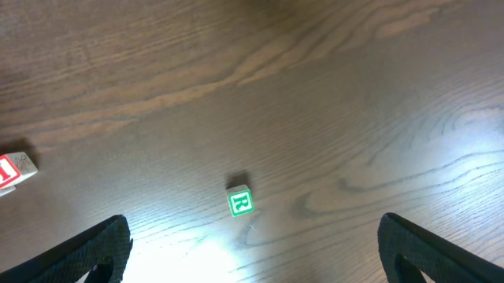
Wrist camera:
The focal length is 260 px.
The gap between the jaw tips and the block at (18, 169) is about 32.4 cm.
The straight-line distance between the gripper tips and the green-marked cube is 24.1 cm.
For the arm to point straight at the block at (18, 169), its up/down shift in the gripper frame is 7.8 cm down.
